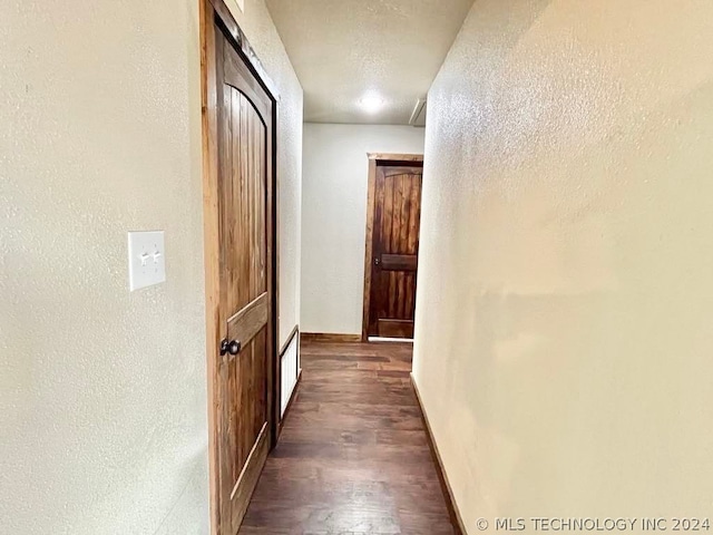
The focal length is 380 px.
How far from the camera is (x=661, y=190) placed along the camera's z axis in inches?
25.7

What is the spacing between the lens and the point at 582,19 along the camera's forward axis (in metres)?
0.90

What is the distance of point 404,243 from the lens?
4.33m

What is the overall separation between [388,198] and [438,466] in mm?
2850

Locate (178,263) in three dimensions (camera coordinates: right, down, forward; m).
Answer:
(-0.48, -0.01, 1.03)

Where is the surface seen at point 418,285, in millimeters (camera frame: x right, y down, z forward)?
(533, 158, 3305)

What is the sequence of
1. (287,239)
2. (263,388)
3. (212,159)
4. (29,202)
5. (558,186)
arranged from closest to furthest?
1. (29,202)
2. (558,186)
3. (212,159)
4. (263,388)
5. (287,239)

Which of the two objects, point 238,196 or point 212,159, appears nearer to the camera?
point 212,159

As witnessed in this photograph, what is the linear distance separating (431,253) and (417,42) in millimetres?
1305

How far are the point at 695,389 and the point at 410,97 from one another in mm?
3047

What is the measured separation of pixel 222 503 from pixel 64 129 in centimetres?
136

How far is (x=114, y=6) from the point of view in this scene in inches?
29.0

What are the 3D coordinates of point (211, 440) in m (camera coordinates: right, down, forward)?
(-0.49, 0.58, 1.29)

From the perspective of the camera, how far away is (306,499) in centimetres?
188

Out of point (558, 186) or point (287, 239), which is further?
point (287, 239)

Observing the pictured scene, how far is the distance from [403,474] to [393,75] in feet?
8.38

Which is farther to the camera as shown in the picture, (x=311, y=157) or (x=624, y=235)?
(x=311, y=157)

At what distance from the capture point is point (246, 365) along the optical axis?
5.69ft

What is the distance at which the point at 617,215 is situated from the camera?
0.75 m

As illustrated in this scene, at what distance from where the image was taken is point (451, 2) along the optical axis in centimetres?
180

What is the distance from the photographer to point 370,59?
2.44 meters

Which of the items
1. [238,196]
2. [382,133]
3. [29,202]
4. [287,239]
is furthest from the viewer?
[382,133]

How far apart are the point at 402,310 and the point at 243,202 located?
3103mm
